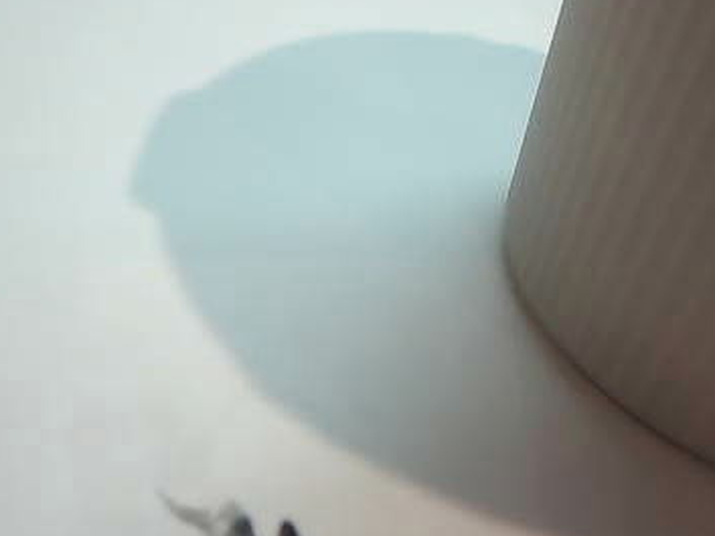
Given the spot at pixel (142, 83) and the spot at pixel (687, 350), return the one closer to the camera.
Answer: The spot at pixel (687, 350)
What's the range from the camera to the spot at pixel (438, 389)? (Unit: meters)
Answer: 0.286 metres
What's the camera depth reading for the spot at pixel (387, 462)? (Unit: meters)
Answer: 0.262 metres
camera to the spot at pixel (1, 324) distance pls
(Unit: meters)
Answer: 0.271 metres
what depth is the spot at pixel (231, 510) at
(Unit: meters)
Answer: 0.240 metres
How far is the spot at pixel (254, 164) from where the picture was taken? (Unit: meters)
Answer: 0.357 metres
